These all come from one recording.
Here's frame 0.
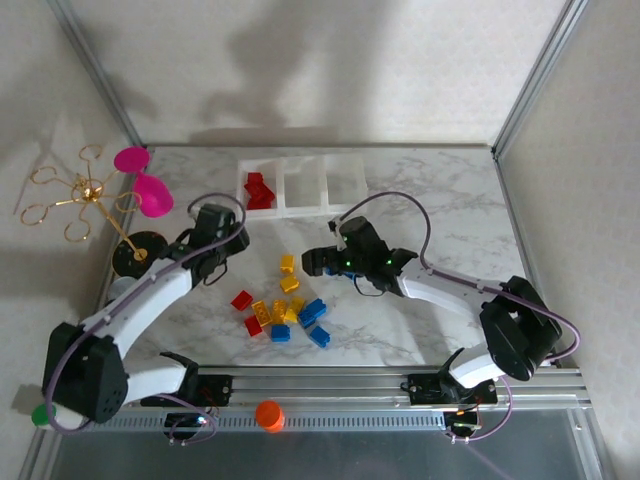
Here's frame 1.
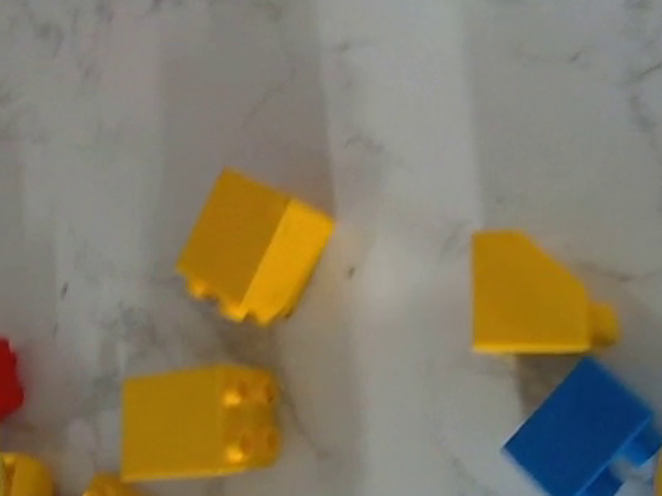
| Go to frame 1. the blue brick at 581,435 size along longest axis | 3.1 cm |
